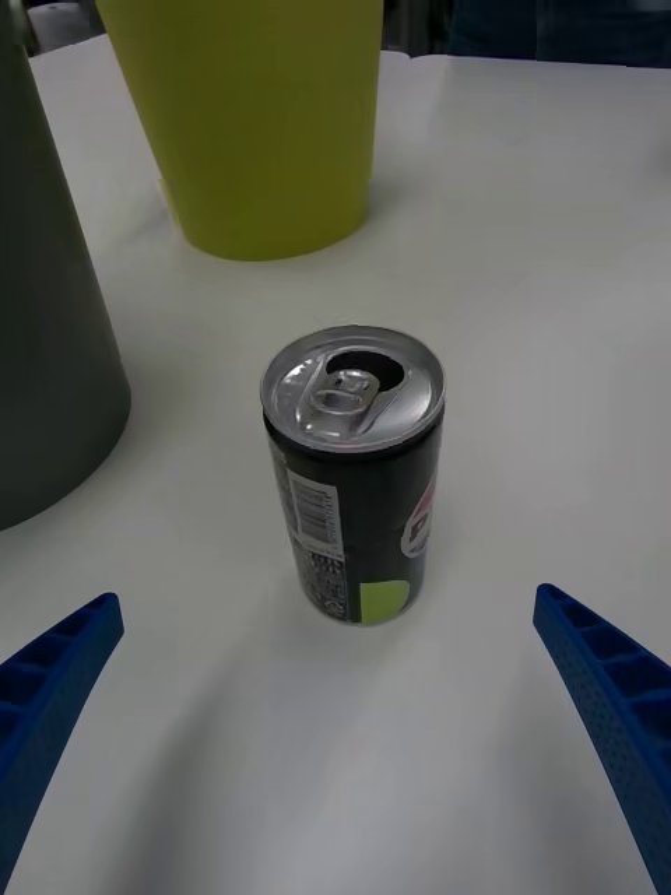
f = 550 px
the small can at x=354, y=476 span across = 0.049 m
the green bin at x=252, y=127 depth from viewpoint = 0.334 m
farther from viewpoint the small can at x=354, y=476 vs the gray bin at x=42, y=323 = the gray bin
